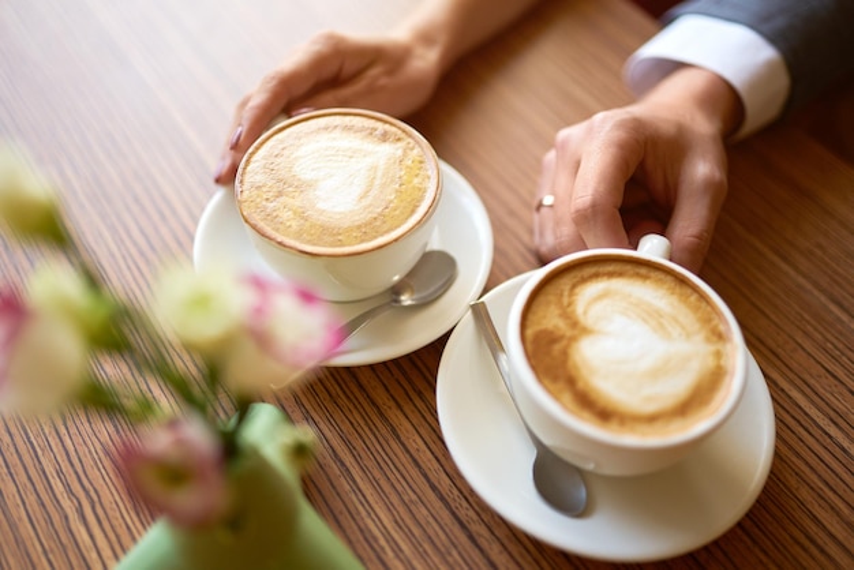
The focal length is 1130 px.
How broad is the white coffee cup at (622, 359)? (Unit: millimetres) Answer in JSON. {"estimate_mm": 105}
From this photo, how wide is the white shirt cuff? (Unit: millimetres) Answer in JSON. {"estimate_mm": 88}
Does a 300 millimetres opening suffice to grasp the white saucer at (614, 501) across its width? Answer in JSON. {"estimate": true}
